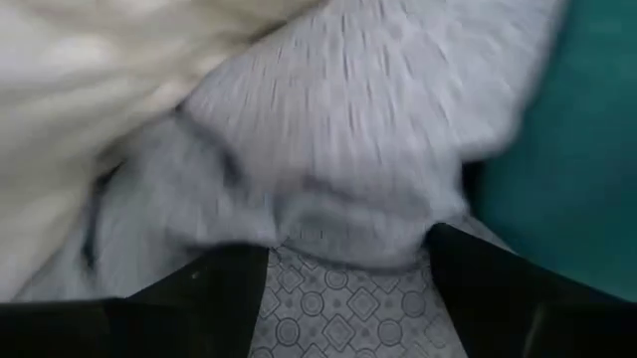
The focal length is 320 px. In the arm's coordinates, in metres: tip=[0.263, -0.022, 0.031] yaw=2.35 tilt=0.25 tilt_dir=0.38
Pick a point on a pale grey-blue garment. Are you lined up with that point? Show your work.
Pale grey-blue garment: pixel (347, 199)
Spot straight below the gripper: (354, 234)
Gap right in the picture ≈ -0.002 m
Gap up in the picture ≈ 0.020 m
Picture right, in the arm's axes = (cos(yaw), sin(yaw)) = (cos(2.35), sin(2.35)) = (-0.703, 0.711)
Picture up, in the arm's axes = (-sin(yaw), cos(yaw)) = (-0.711, -0.703)
Move = gap right × picture right + gap up × picture up = -0.002 × (-0.703, 0.711) + 0.020 × (-0.711, -0.703) = (-0.013, -0.015) m
Goal = tip + move = (0.263, -0.022) + (-0.013, -0.015) = (0.250, -0.037) m
Length of the move = √((-0.013)² + (-0.015)²) = 0.01985 m
Lined up (within 0.02 m)? 0.01985 < 0.02, so yes
